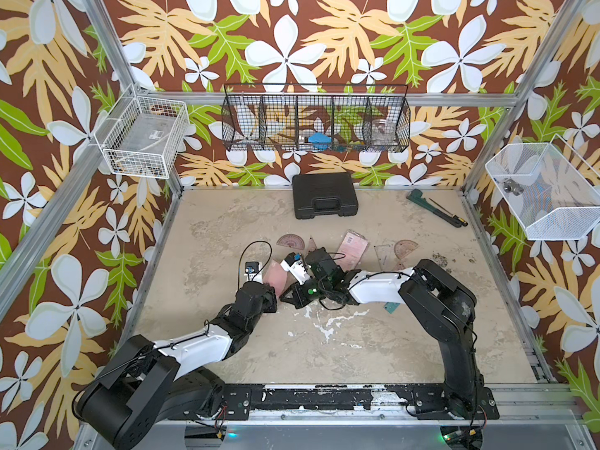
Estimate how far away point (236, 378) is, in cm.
79.8
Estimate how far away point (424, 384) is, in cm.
79.0
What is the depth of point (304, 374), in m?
0.806
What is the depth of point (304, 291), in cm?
82.7
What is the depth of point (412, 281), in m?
0.570
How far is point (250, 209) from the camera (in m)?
1.165
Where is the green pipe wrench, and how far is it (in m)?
(415, 195), 1.195 m
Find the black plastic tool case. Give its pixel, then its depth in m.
(314, 193), 1.171 m
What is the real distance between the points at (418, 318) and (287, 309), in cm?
45.6
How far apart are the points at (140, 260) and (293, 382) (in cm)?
64.2
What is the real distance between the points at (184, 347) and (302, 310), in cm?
44.6
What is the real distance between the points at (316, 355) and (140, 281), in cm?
63.8
